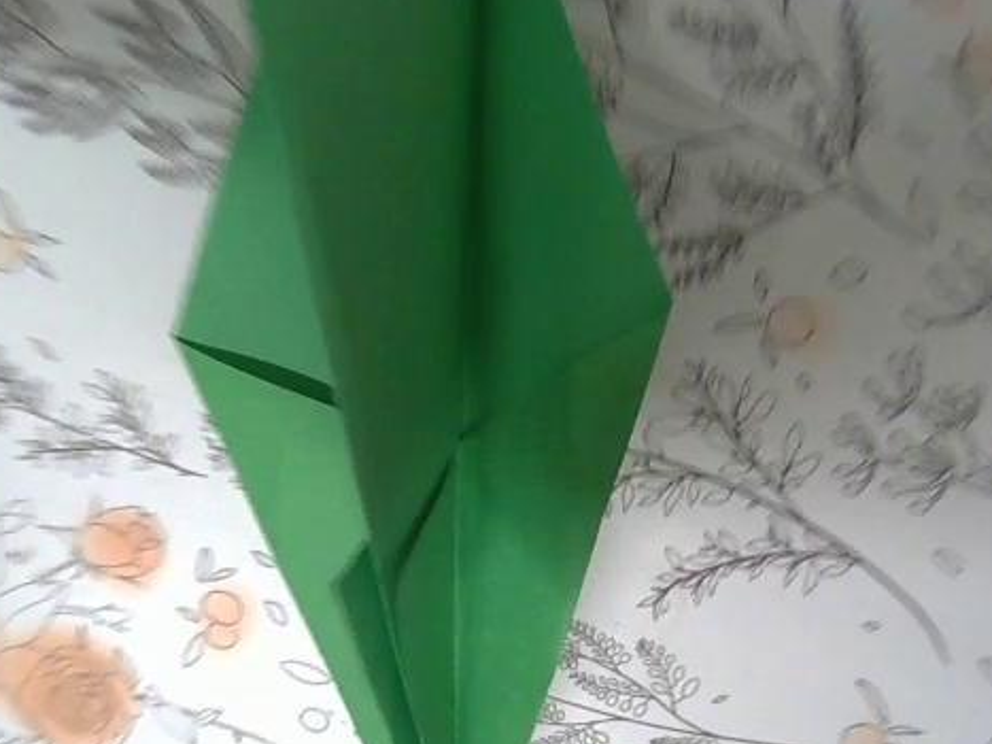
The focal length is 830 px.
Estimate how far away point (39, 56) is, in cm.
16.3
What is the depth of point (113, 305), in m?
0.171
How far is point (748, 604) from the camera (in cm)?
17.2
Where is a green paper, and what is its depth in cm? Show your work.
Position in the image: (451, 441)
Edges: (192, 370), (616, 463)
Apparent size = sqrt((616 - 192)^2 + (463 - 370)^2) = 434 px
True size ≈ 8.8 cm
Depth = focal length * true size / apparent size = 830 * 8.8 / 434 = 16.8 cm
